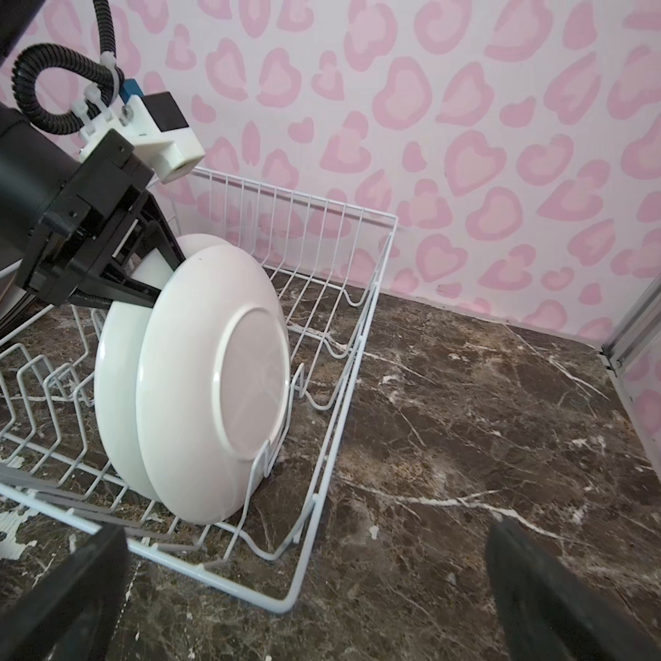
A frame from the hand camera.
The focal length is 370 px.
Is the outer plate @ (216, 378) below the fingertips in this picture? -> no
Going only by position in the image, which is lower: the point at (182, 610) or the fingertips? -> the point at (182, 610)
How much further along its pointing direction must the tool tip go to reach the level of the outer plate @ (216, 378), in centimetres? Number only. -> 14.7
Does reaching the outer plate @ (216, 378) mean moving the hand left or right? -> left
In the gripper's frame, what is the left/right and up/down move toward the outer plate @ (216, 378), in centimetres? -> left 5.7, then down 5.0
